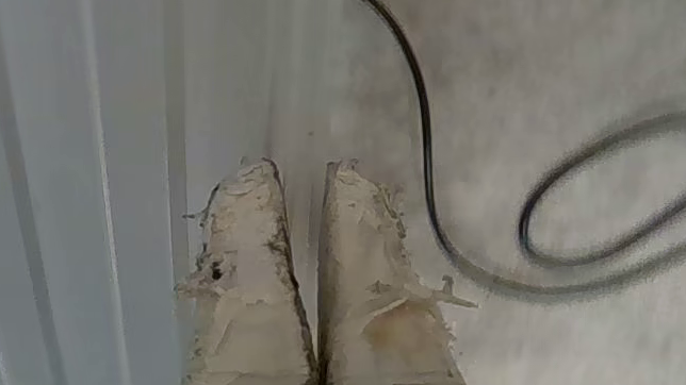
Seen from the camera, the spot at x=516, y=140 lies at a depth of 514 millimeters.
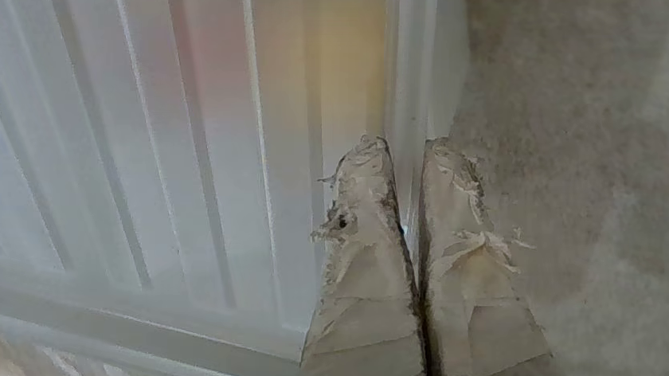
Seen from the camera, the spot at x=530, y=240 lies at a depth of 256 millimeters.
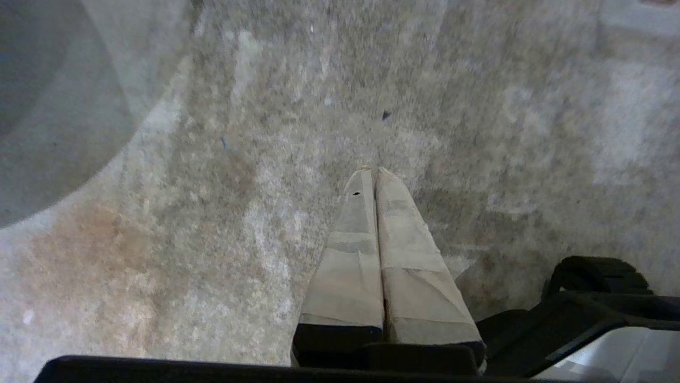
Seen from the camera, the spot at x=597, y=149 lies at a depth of 510 millimeters.
